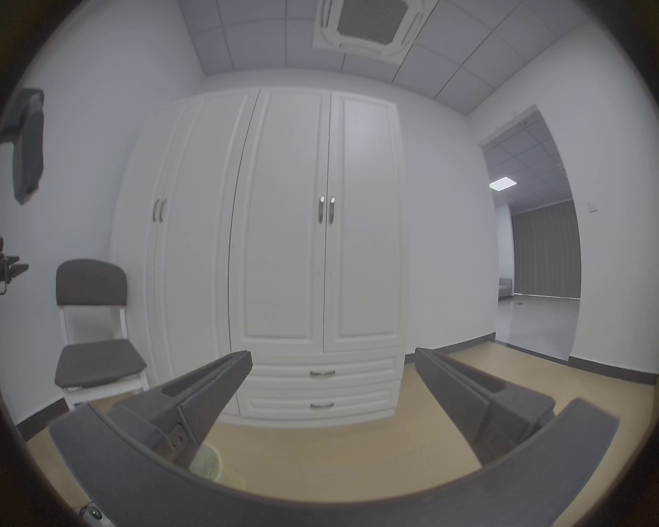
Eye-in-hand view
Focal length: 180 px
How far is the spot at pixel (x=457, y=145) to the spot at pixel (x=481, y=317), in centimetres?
about 192.7 centimetres
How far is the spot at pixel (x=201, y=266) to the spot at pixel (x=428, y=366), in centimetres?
about 82.0 centimetres
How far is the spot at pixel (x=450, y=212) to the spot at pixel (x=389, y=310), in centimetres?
about 130.1 centimetres
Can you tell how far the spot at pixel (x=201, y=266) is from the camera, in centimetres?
about 65.0 centimetres
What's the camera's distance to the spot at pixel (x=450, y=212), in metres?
about 1.447 metres
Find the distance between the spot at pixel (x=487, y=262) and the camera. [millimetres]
about 1523 millimetres
